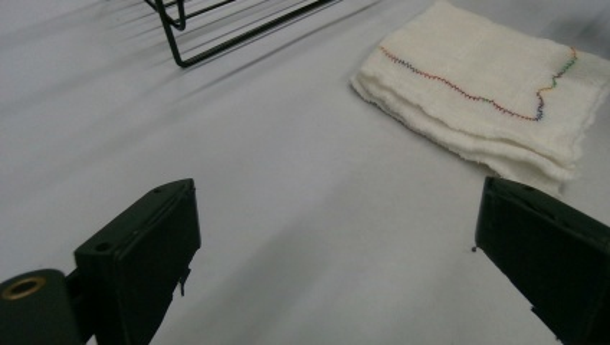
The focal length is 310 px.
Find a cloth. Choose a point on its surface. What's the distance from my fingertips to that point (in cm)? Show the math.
Where the fingertips would meet: pixel (332, 193), depth ≈ 11.4 cm
Cloth: pixel (489, 92), depth ≈ 20.0 cm
Ahead = object depth − fingertip depth = 20.0 − 11.4 = 8.6 cm
Right of the fingertips ≈ 10.9 cm
Down from the fingertips ≈ -5.9 cm
Straight-line distance = √(ahead² + right² + down²) = √(8.6² + 10.9² + (-5.9)²) = 15.1 cm
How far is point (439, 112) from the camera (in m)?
0.19
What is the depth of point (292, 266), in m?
0.14
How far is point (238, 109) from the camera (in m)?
0.19
